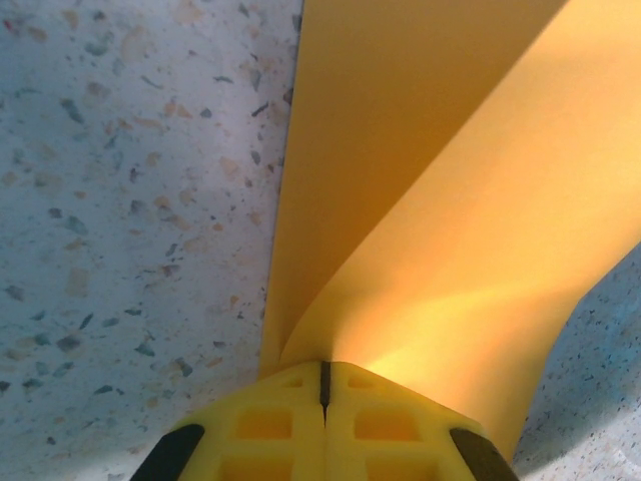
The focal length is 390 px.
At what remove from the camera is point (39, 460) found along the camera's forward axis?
0.072 meters

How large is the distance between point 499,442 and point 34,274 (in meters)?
0.150

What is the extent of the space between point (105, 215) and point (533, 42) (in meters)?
0.091

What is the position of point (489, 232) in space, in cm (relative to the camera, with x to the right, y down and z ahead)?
(4.4, -0.2, 10.1)

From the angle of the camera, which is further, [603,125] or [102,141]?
[603,125]

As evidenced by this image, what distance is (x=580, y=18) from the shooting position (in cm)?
8.2

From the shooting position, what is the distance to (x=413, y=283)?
0.096 m

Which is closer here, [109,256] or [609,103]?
[109,256]

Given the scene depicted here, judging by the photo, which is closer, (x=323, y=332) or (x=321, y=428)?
(x=321, y=428)

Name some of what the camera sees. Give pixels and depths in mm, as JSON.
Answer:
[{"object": "paper", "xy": [451, 201], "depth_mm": 92}]

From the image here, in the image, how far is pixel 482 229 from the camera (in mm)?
99

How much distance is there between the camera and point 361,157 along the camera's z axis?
3.07 inches

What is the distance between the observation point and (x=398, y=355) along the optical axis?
0.338ft

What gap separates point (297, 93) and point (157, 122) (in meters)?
0.024

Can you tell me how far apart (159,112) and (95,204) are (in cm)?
1.8

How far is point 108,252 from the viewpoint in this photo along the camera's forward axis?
0.215ft

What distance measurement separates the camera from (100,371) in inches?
2.81

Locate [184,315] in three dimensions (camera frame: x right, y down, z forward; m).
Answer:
(-0.026, 0.014, 0.075)
